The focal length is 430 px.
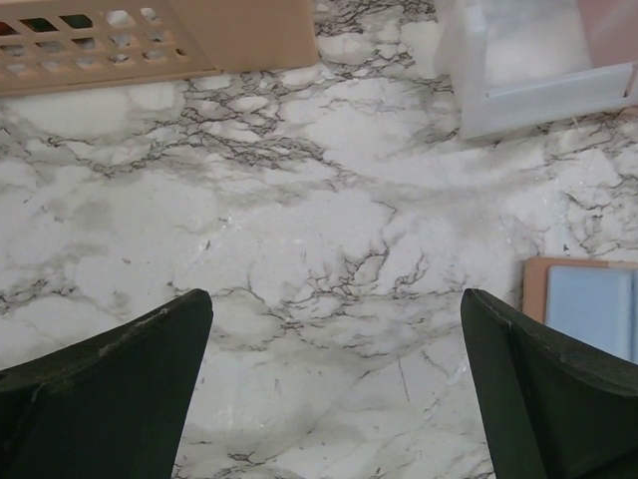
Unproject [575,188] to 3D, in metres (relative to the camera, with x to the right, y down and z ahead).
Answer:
(0.175, -0.035, 0.279)

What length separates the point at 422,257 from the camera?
0.933 ft

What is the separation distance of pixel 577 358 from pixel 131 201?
0.946 feet

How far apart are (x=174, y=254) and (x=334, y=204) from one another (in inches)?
4.40

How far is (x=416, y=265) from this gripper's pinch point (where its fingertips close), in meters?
0.148

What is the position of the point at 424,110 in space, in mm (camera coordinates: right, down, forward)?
(72, -88, 291)

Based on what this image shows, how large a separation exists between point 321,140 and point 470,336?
7.56 inches

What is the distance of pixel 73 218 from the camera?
305 mm

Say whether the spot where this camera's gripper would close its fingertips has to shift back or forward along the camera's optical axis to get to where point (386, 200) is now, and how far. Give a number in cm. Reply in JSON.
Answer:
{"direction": "forward", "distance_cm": 14.0}

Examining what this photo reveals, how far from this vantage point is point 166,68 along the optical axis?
0.296m

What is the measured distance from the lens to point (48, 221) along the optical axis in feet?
1.006

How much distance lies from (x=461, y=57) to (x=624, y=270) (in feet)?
0.578

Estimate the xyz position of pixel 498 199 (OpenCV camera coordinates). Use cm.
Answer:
(12.2, -2.7, 28.3)

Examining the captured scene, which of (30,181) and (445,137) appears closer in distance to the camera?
(445,137)

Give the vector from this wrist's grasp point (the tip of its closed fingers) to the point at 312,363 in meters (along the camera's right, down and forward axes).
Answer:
(-0.011, 0.061, 0.137)

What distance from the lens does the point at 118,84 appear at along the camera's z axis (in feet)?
1.008

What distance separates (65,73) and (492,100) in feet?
0.881

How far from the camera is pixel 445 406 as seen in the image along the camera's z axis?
0.277 metres

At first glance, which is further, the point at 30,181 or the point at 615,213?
the point at 30,181

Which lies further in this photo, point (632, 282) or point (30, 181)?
point (30, 181)

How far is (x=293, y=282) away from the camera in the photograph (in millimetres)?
290

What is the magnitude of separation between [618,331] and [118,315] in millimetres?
330

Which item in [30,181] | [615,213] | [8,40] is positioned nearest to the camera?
[8,40]

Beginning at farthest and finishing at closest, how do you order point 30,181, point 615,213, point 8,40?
1. point 30,181
2. point 615,213
3. point 8,40

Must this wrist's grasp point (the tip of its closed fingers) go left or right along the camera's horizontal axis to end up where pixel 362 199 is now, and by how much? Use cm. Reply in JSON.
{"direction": "right", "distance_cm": 2.3}

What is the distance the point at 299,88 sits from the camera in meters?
0.299

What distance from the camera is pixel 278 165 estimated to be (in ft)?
0.973
